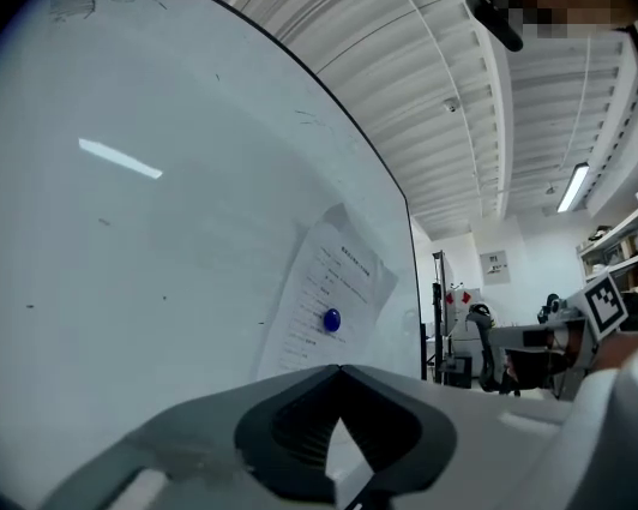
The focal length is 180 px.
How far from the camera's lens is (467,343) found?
2137 mm

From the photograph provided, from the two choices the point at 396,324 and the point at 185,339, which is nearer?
the point at 185,339

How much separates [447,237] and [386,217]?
3.444 metres

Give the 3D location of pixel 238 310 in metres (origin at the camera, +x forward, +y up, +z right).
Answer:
(0.134, -0.043, -0.065)

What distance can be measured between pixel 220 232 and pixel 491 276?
367.4 centimetres

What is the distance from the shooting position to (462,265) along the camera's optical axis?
266.6 centimetres

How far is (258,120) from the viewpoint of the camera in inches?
7.64

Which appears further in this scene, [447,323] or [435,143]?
[435,143]

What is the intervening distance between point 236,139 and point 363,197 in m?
0.283

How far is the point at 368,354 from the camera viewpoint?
0.265 m

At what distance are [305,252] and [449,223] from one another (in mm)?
3905

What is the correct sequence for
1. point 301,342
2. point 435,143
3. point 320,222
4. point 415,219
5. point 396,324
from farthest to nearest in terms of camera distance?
point 415,219 → point 435,143 → point 396,324 → point 320,222 → point 301,342

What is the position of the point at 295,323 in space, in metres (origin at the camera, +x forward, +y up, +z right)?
(0.173, -0.068, -0.024)

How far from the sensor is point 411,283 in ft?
1.878

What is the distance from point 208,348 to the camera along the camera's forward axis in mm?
109

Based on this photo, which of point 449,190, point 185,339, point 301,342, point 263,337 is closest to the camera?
point 185,339

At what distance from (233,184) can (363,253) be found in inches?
8.27

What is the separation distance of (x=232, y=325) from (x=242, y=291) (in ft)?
0.096

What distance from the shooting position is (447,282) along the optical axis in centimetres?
137.3

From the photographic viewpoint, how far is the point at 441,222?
3068 mm

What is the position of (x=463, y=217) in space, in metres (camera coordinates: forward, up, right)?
(2.797, 0.751, 2.675)

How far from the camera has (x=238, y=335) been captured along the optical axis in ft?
0.422

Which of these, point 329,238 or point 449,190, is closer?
point 329,238
